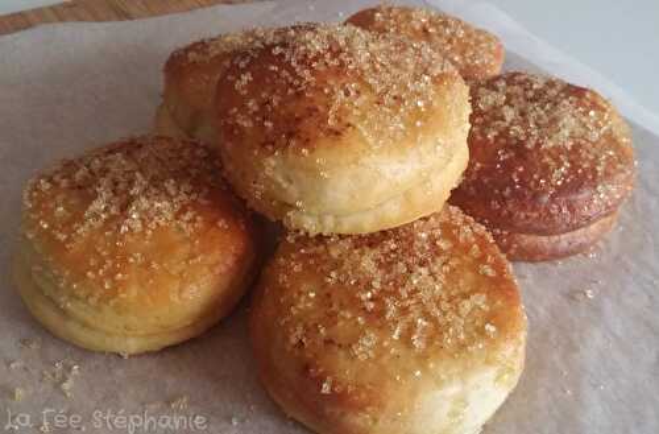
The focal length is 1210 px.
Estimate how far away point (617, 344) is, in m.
0.377
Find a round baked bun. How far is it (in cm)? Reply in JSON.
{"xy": [342, 128], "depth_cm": 33.6}
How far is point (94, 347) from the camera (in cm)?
35.4
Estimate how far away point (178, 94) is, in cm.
41.4
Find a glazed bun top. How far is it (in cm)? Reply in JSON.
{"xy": [393, 301], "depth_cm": 33.8}
